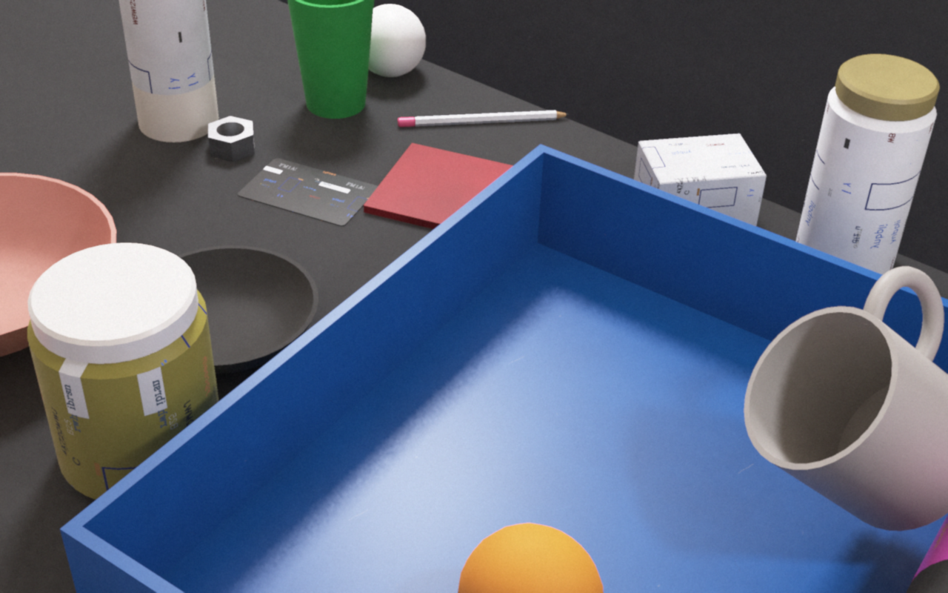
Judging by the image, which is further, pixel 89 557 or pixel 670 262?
pixel 670 262

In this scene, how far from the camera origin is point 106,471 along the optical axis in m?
0.667

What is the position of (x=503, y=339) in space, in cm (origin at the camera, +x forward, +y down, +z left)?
(79.8, 2.6, -1.8)

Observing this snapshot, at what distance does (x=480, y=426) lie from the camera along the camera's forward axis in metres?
0.738

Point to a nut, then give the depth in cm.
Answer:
(231, 138), 94.2 cm

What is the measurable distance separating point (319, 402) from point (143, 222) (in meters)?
0.249

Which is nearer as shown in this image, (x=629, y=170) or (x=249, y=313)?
(x=249, y=313)

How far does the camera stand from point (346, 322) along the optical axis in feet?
2.315

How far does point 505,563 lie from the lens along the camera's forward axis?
1.898 ft

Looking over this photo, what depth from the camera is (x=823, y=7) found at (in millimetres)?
1050

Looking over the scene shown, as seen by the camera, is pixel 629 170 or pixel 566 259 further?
pixel 629 170

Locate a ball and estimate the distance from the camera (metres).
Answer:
[395,41], 1.014 metres

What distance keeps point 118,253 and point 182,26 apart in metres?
0.296

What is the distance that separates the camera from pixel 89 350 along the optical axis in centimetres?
62.0

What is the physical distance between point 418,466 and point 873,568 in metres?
0.244

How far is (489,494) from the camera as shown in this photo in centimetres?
69.7

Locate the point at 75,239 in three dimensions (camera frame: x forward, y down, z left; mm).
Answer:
(834, -36, 256)

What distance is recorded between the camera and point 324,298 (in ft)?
2.719

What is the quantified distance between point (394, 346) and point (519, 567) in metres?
0.218
